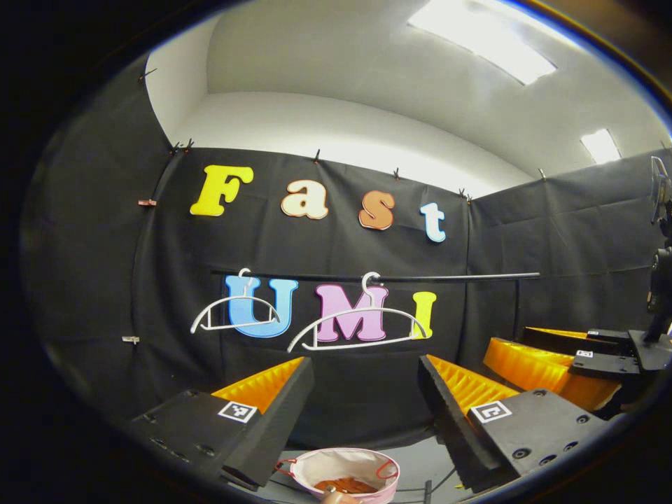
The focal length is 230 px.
Is it the spot at pixel [530, 252] or the black rail at [451, 278] that's closer to the camera? Answer: black rail at [451, 278]
How far into the scene is the spot at pixel [318, 351], counting from the camera, in inches? Digits only. Answer: 35.8
Estimate how far from the lens the spot at pixel [532, 125] is. Use inches. Digits only. Answer: 49.6
